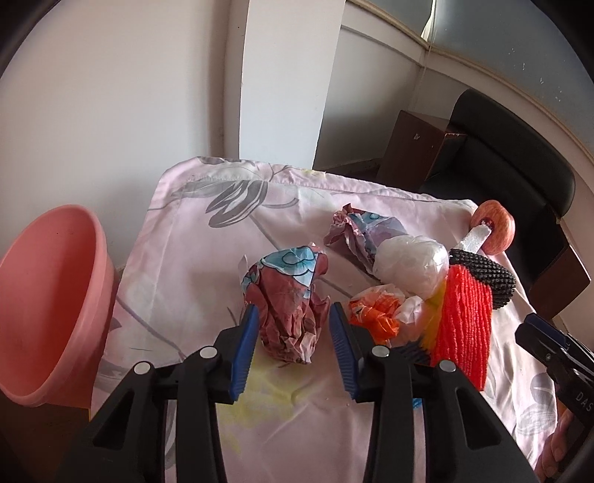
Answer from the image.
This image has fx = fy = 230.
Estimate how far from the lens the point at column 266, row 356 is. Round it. Approximately 6 inches
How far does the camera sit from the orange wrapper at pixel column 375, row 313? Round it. Approximately 5 inches
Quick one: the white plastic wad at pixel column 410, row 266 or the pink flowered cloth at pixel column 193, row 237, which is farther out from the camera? The pink flowered cloth
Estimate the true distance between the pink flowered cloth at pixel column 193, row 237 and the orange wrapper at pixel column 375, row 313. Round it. Approximately 7 inches
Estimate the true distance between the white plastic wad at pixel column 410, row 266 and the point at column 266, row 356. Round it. Approximately 5 inches
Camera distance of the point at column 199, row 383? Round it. Approximately 2 inches
